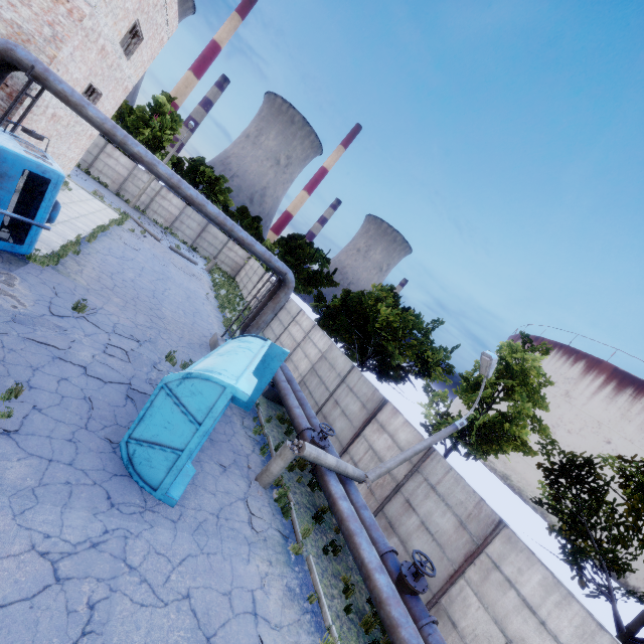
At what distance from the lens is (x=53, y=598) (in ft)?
13.8

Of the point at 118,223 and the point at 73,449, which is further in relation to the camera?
the point at 118,223

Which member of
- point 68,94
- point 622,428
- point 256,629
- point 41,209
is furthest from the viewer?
point 622,428

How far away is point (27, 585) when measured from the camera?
13.6 feet

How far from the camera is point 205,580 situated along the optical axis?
19.1ft

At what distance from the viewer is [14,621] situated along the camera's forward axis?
12.5 ft

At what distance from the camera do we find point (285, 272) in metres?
14.8

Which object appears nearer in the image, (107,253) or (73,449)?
(73,449)

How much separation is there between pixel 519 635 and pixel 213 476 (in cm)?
803

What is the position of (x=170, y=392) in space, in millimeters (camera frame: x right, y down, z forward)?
(-2967, 1390, 6309)

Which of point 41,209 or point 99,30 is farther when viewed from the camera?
point 99,30

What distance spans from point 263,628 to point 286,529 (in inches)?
100.0

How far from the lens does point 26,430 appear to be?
19.2 feet

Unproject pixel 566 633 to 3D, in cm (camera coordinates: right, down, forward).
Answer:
(525, 670, 693)

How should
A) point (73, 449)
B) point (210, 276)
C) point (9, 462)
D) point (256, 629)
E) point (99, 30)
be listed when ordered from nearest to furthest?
1. point (9, 462)
2. point (256, 629)
3. point (73, 449)
4. point (99, 30)
5. point (210, 276)

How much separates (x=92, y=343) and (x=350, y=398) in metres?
10.3

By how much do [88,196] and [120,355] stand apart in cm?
2109

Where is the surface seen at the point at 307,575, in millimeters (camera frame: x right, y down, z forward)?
(-346, 5993, 7625)

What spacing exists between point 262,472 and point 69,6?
16484mm

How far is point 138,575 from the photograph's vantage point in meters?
5.14

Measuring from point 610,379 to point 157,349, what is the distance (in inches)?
3077

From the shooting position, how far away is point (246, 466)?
9539 millimetres

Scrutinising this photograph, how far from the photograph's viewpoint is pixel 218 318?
68.8 ft
